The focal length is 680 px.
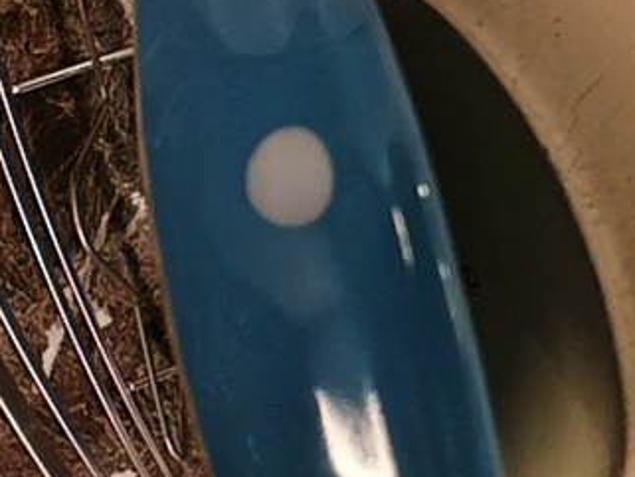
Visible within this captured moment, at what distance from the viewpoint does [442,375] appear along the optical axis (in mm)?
55

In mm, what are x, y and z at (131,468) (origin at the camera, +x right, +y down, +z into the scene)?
(-80, 98, 272)

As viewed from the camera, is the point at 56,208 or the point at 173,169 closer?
the point at 173,169

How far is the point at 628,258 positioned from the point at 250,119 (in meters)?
0.053

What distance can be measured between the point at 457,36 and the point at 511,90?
0.044 ft

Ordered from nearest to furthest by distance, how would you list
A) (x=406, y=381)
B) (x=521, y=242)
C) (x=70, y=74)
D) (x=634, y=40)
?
(x=406, y=381) → (x=634, y=40) → (x=521, y=242) → (x=70, y=74)

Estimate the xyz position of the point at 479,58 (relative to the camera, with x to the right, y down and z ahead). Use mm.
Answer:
(24, -27, 96)

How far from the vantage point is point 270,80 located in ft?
0.199

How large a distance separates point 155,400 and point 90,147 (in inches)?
4.19

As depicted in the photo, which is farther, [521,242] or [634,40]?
[521,242]

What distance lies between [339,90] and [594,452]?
0.076 meters

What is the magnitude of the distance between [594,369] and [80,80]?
0.579 feet

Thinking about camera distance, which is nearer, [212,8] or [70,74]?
[212,8]

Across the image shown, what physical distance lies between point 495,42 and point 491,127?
13 millimetres

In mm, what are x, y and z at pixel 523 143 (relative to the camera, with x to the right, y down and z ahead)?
(29, -13, 93)

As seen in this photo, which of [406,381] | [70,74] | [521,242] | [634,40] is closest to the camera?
[406,381]

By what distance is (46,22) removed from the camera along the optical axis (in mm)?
194

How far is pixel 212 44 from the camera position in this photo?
65 mm

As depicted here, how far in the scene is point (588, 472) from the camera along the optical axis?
10.2 centimetres

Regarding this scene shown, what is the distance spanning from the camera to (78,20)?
0.649 feet

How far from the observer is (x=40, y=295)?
0.228 meters

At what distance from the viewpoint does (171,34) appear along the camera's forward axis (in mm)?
69

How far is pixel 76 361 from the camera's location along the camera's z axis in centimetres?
24.3
